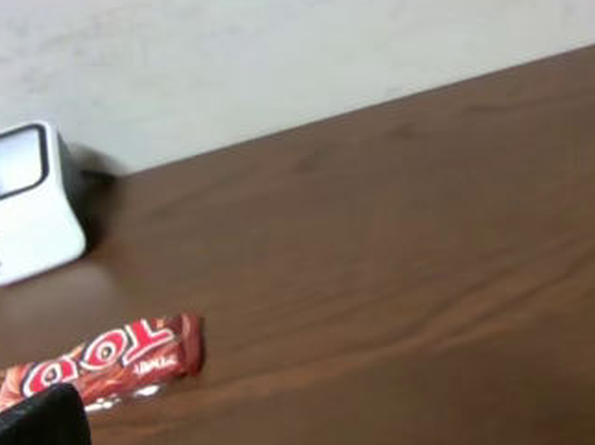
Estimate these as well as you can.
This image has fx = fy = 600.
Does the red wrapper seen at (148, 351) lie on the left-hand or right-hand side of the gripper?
left

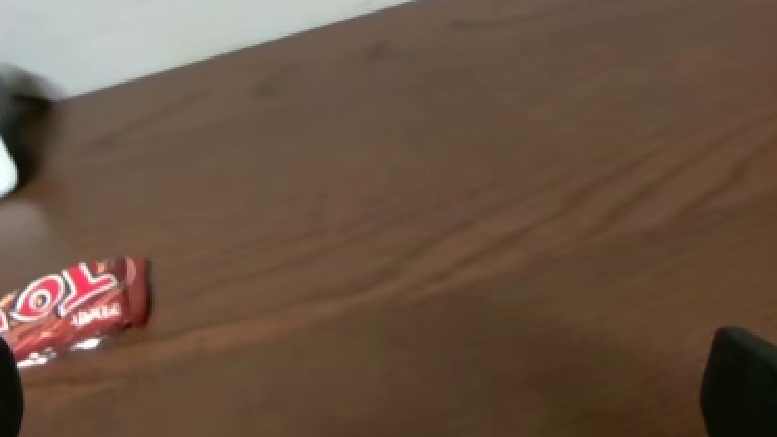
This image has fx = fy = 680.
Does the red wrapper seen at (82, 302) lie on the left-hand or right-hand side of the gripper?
left

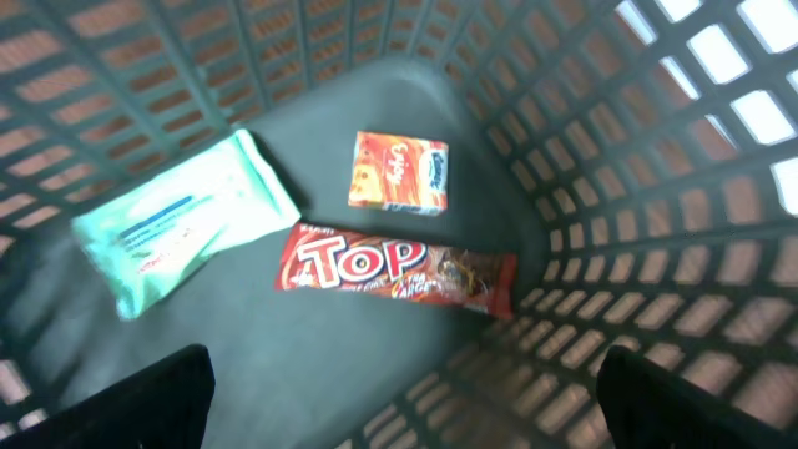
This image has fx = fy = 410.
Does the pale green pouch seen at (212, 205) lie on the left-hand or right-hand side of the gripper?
left

